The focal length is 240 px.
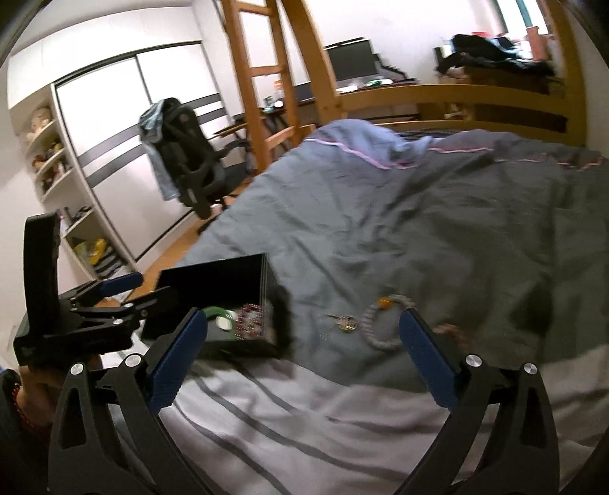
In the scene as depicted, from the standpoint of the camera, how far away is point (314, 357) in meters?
0.243

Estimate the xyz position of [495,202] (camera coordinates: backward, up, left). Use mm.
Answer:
(-294, 75, -318)

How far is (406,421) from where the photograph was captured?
0.149 m

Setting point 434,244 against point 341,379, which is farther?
point 434,244

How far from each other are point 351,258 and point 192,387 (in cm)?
26.2

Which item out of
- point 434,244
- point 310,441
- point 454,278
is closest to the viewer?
point 310,441

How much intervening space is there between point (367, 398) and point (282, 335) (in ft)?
0.417

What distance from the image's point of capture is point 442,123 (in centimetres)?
66.5

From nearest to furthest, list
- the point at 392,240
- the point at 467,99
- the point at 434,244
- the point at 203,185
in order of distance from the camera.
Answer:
the point at 434,244
the point at 392,240
the point at 467,99
the point at 203,185

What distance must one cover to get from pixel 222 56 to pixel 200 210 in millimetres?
1948

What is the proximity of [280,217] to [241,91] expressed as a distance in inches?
19.23

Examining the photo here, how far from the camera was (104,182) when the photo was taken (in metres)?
1.349

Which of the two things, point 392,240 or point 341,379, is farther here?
point 392,240

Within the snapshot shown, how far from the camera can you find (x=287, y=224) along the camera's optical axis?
41.8cm

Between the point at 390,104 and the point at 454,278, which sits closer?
the point at 454,278

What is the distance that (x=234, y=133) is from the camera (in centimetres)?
206.5

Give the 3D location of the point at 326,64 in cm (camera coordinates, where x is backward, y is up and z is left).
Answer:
(-70.2, 69.9, -8.3)

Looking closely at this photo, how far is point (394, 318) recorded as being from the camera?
243mm

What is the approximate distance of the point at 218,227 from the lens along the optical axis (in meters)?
0.445

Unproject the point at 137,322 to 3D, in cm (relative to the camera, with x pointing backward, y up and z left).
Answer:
(-13.6, -5.5, 12.2)

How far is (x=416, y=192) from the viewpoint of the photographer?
1.316ft

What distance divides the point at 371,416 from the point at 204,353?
0.649 feet

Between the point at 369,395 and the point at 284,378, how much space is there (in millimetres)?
93
